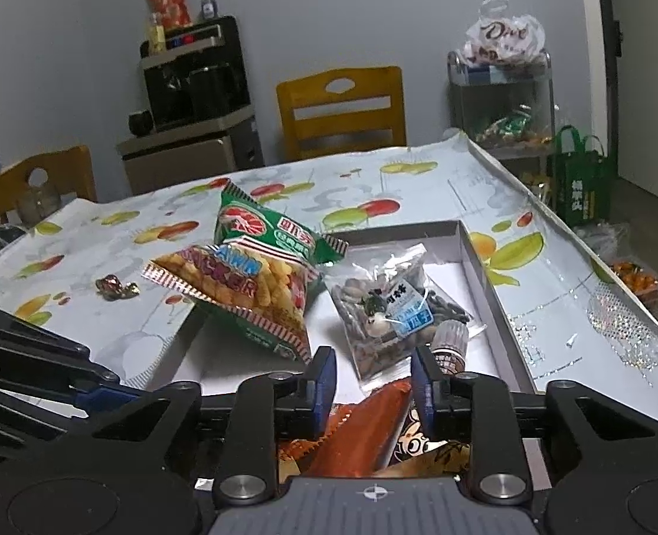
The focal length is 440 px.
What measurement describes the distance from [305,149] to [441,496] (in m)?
1.52

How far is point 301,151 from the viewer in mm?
1498

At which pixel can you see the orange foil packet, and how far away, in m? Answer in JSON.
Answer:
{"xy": [365, 430], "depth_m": 0.175}

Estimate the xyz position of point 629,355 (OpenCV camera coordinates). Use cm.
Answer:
(15.4, 4.8, 18.6)

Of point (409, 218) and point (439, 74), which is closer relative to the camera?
point (409, 218)

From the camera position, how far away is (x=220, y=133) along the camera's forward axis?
1294mm

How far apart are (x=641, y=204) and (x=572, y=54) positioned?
1.22 meters

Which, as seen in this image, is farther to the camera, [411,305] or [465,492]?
[411,305]

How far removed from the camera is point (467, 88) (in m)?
1.36

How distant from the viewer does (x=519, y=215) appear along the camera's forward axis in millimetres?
372

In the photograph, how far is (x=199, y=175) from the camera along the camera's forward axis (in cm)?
130.6

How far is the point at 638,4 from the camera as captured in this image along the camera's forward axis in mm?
1710

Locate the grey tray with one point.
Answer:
(469, 256)

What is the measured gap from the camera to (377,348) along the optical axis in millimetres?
244

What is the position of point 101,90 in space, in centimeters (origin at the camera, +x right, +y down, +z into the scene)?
(-98.7, -72.8, 158.1)

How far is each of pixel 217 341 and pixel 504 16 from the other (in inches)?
53.10

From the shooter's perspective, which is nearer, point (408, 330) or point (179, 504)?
point (179, 504)

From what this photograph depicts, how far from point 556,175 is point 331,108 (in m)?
0.85

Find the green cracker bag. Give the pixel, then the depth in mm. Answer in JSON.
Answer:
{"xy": [258, 270], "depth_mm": 258}

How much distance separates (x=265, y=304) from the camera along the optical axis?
260 millimetres
